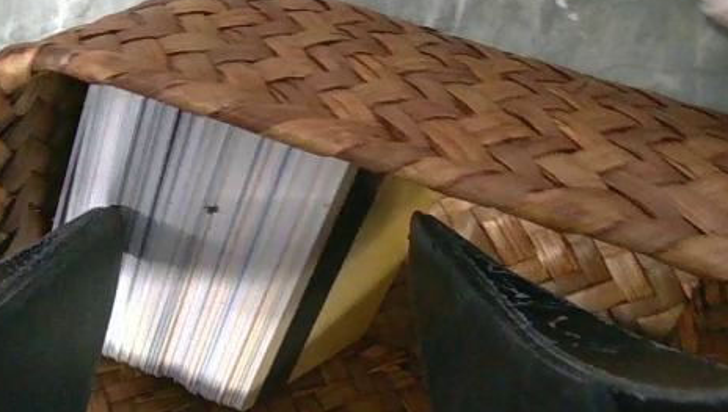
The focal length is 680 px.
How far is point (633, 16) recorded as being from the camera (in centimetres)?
15.7

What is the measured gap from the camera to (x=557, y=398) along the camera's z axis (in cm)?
6.9

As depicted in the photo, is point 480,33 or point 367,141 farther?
point 480,33

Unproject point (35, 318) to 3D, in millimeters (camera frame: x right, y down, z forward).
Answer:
(-48, 16, 95)

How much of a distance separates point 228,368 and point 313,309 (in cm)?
2.4

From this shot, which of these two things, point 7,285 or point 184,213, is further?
point 184,213

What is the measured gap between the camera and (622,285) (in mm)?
185

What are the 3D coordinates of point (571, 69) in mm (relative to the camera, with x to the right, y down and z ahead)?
(48, -32, 161)

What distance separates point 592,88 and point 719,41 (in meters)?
0.032

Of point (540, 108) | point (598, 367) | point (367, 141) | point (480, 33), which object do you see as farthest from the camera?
point (480, 33)

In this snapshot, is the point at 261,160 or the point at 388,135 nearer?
the point at 388,135

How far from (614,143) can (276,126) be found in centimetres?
6.0

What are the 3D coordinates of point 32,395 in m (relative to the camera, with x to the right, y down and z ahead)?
(-0.048, 0.028, 0.096)

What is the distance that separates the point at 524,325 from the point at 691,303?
0.361ft

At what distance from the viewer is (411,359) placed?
0.674 feet

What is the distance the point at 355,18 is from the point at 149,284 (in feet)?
0.252

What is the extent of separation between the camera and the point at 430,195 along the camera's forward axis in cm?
18.2

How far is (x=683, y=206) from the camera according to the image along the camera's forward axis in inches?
4.15

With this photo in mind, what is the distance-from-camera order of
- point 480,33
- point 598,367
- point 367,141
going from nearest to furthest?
point 598,367
point 367,141
point 480,33

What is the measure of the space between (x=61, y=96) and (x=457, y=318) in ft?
0.279

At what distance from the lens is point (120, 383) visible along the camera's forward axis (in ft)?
0.555

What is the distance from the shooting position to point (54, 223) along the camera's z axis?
0.144 metres

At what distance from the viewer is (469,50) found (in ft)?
0.503
